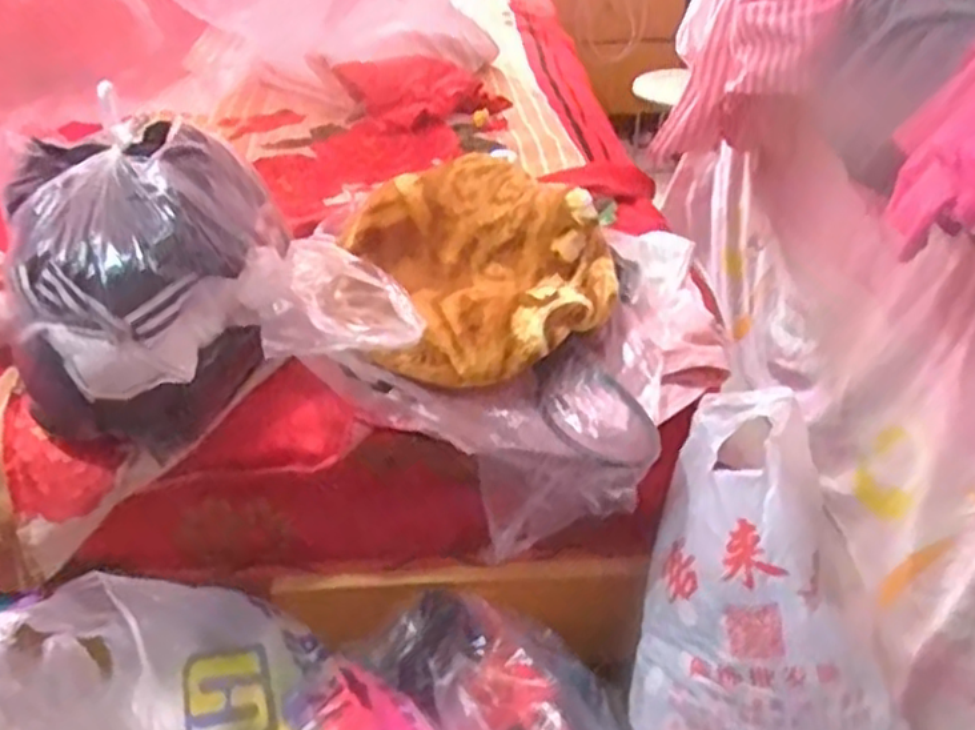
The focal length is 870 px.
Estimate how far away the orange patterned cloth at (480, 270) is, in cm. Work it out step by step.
Edge pixels: (339, 242), (607, 242)
True span: about 25.1 cm
Apparent span = 607 - 339 = 268 px
Depth = focal length * true span / apparent span = 870 * 25.1 / 268 = 81.5 cm
